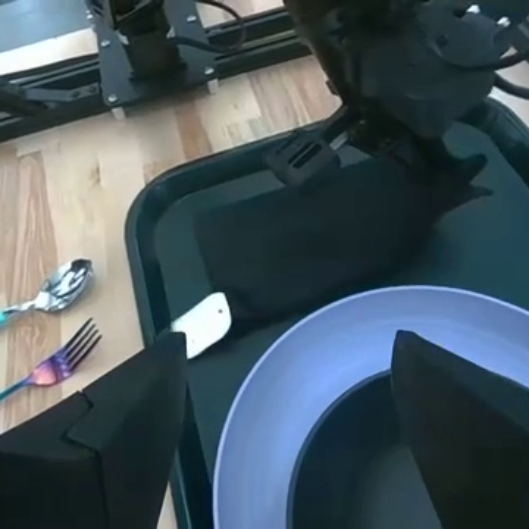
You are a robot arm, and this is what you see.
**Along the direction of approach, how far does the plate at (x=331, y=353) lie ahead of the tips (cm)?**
Approximately 19.3 cm.

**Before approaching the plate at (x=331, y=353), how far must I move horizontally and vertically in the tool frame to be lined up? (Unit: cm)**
5.0 cm to the right; 11.5 cm down.

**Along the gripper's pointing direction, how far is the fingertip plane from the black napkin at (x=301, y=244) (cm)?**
Approximately 28.3 cm.

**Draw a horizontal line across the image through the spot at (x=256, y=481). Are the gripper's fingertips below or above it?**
Above.

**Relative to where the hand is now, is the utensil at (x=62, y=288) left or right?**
Left.

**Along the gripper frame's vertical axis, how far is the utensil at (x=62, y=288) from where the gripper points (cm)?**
10.1 cm down.

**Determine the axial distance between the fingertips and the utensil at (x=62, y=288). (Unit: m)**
Approximately 0.273 m.

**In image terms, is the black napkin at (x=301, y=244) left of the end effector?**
No.

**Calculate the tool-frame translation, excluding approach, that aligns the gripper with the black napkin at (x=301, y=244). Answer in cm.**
3.8 cm to the right; 6.6 cm down.

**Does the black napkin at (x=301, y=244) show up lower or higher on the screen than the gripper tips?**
Higher.

